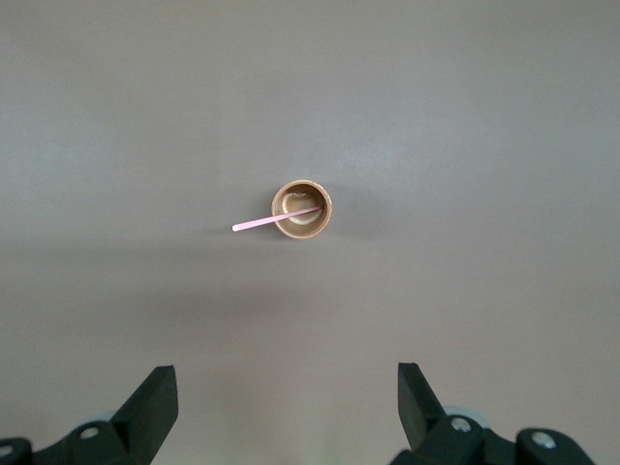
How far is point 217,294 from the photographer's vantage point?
0.646 metres

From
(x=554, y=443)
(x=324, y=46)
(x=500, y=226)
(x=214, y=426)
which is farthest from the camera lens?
(x=214, y=426)

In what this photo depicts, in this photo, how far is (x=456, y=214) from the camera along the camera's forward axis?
2.067 ft

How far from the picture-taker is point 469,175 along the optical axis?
0.621m

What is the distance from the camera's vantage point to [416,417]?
0.123 metres

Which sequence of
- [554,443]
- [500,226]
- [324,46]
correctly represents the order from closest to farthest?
1. [554,443]
2. [324,46]
3. [500,226]

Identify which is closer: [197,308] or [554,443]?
[554,443]

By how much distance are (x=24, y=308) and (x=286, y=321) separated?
17.93 inches

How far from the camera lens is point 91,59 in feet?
1.934

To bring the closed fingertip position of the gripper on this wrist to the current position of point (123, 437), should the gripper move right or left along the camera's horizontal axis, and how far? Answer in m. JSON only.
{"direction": "left", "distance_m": 0.046}

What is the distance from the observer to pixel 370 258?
2.098ft

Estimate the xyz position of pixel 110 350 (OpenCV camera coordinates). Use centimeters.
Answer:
(-35.7, 20.6, 65.8)

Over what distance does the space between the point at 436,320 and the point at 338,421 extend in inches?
10.14

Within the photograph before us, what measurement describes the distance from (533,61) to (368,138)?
290 millimetres

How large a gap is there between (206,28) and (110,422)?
0.615 m

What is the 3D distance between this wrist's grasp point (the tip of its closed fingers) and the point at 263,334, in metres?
0.513

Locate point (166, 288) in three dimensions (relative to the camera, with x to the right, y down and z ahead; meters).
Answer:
(-0.252, 0.093, 0.643)

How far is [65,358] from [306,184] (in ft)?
1.757

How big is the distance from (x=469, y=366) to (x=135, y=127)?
2.312 ft

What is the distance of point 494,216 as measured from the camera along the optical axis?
2.071 ft

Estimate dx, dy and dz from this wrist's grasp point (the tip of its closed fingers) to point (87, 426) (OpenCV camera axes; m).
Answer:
(-0.053, -0.005, -0.059)

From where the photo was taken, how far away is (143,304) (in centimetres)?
64.7

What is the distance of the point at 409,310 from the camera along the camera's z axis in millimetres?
653

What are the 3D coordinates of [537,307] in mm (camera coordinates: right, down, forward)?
(395, 129, 654)

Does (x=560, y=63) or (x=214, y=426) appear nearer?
(x=560, y=63)

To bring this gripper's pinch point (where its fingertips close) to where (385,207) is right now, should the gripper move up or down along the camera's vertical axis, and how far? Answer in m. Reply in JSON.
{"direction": "up", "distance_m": 0.104}

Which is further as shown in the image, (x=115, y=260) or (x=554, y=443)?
(x=115, y=260)
